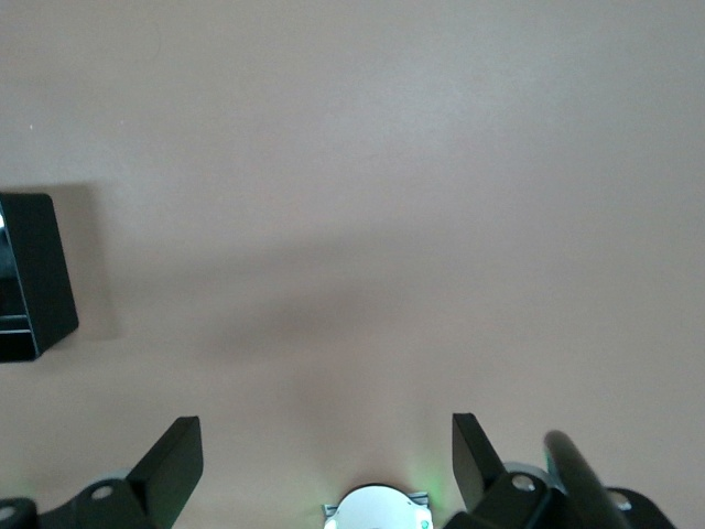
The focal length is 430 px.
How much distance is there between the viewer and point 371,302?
2.168 ft

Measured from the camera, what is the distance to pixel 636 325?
649 millimetres

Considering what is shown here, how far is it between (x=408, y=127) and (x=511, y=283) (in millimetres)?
278

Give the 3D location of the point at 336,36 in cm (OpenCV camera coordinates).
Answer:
(-2.5, -31.1, 57.5)

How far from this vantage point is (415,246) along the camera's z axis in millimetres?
637

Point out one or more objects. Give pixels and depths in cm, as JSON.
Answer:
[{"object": "box", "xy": [34, 276], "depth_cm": 58.5}]

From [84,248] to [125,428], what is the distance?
1.046ft

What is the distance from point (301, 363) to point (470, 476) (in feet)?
1.913

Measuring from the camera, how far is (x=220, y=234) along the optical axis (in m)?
0.646

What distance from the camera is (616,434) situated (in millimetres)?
694

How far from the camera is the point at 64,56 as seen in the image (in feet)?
1.955

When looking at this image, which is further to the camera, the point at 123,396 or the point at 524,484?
the point at 123,396

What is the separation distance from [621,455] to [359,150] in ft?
2.153

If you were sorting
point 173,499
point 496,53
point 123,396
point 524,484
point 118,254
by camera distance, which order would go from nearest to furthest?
point 524,484, point 173,499, point 496,53, point 118,254, point 123,396

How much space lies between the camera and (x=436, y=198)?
61.9 cm

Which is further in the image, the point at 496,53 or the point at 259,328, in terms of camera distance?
the point at 259,328

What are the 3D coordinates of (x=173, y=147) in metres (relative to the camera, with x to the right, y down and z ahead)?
(-0.265, -0.174, 0.619)

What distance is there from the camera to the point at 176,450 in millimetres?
128
